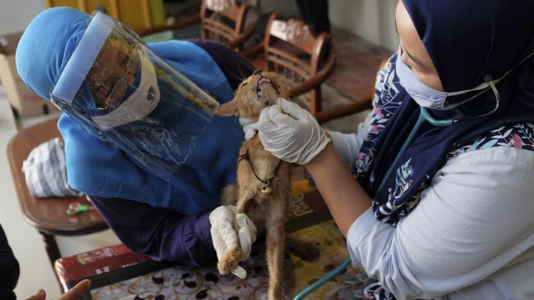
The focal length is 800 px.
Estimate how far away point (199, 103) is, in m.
1.392
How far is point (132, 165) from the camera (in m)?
1.435
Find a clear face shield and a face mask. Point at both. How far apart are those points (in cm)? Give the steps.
Clear face shield: pixel (132, 97), depth: about 132.0 cm
Face mask: pixel (434, 94), depth: about 118.3 cm
Offset across the image: about 46.9 cm
Depth offset = 132.0 - 118.3 = 13.7 cm
Distance = sqrt(offset across the image^2 + depth offset^2) = sqrt(46.9^2 + 13.7^2) = 48.9 cm
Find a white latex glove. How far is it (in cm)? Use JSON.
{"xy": [291, 133], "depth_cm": 123.1}
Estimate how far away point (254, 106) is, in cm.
126.7
